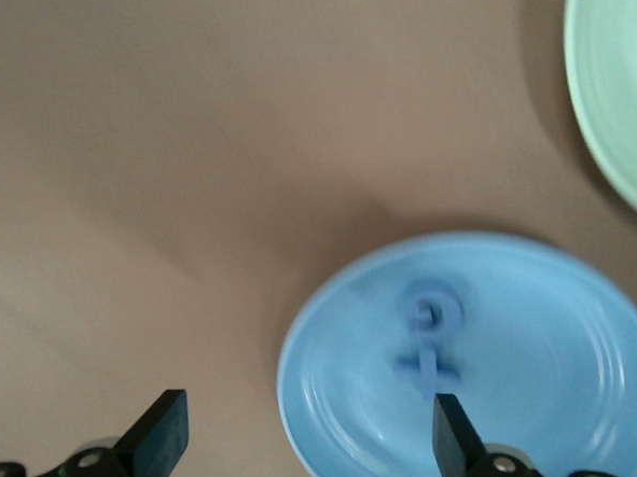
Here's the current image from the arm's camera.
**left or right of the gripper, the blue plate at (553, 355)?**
Should be right.

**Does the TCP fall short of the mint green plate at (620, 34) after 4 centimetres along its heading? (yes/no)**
No

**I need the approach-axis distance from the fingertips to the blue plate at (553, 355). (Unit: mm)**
Approx. 57 millimetres.

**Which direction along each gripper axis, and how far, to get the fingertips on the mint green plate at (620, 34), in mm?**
It's 124 millimetres to the right, 150 millimetres up and 16 millimetres forward.

